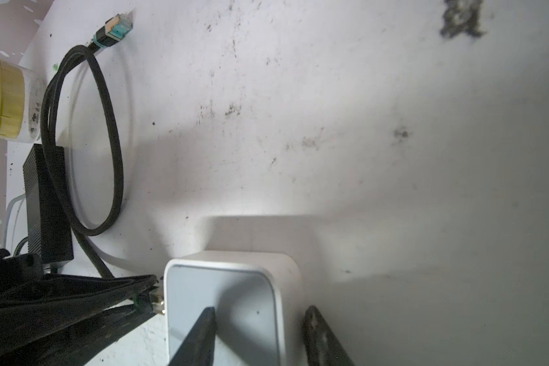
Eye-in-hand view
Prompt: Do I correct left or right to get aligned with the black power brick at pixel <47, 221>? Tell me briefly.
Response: Left, as far as I can tell.

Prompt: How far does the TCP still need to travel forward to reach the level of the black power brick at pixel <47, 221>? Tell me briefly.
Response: Estimated 15 centimetres.

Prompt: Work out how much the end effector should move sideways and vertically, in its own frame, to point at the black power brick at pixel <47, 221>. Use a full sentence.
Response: Move the gripper 24 centimetres to the left and 5 centimetres down.

